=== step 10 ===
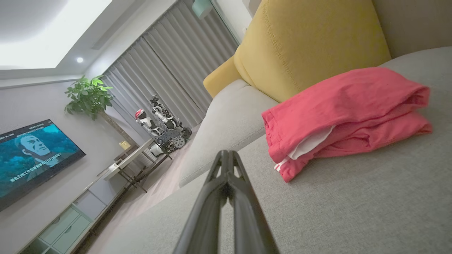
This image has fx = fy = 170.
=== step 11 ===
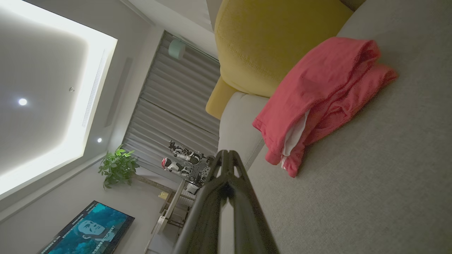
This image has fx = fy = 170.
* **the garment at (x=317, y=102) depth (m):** 0.23
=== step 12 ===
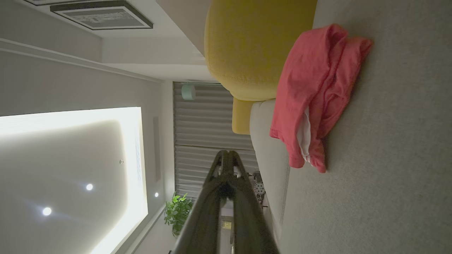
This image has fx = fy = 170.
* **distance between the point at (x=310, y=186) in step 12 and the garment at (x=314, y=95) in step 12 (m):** 0.18
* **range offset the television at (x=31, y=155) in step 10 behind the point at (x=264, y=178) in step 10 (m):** 1.67
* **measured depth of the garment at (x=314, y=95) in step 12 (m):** 0.23
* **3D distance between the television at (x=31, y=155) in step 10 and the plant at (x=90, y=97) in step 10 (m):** 1.30
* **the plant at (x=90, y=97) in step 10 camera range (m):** 2.90
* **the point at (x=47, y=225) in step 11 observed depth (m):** 2.12
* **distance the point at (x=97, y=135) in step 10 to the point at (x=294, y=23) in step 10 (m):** 3.51
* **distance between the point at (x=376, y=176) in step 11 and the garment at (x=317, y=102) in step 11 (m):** 0.11
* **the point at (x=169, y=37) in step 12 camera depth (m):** 1.81
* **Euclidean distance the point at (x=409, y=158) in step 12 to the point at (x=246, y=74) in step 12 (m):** 0.50
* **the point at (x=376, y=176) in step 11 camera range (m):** 0.17
